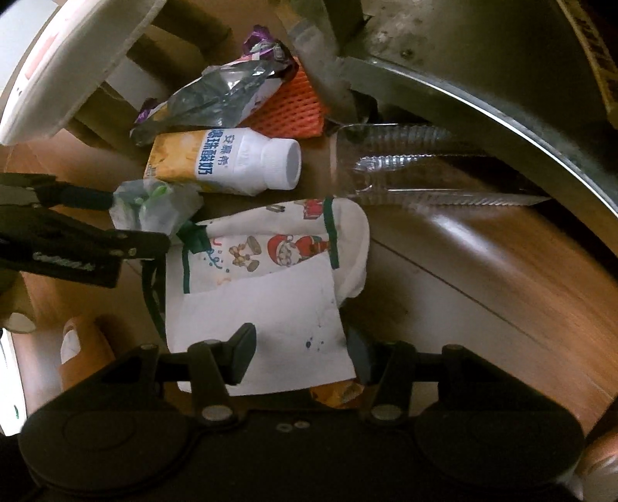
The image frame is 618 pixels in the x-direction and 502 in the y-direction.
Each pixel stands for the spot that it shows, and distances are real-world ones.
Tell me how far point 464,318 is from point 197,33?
0.419 m

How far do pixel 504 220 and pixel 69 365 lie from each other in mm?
479

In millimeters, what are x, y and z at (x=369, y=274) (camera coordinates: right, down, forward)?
(50, 9, 220)

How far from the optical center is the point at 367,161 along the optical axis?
0.222m

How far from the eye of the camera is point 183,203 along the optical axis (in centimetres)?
21.6

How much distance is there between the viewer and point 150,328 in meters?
0.272

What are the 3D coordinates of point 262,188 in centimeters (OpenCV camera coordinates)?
(-3.3, -5.6, 21.2)

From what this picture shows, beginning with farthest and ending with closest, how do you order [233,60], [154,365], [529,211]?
[233,60]
[529,211]
[154,365]

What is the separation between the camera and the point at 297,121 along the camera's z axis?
0.726ft

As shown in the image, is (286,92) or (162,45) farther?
(162,45)

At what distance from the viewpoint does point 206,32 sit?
0.829 feet

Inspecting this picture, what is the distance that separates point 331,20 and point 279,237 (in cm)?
16.4

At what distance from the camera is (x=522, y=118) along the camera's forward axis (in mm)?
92

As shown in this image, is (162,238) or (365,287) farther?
(365,287)

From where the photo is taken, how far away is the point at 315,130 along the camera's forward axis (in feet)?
0.732

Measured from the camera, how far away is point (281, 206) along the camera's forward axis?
0.719 ft

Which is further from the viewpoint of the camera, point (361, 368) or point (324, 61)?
point (324, 61)

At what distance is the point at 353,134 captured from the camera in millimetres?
205

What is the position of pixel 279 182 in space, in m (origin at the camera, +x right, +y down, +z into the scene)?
(-0.019, -0.060, 0.207)

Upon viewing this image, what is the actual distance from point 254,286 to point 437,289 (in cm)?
14.1

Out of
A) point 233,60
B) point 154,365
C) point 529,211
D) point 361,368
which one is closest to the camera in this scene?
point 154,365

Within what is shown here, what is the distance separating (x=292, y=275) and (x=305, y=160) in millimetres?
104

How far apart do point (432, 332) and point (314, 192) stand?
5.85 inches
